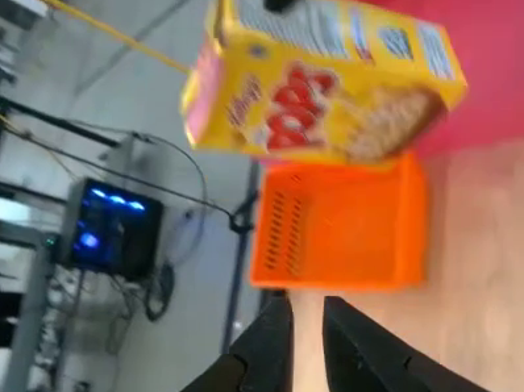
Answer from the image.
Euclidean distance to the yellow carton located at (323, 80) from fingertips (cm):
12
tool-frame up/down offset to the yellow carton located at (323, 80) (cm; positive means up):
6
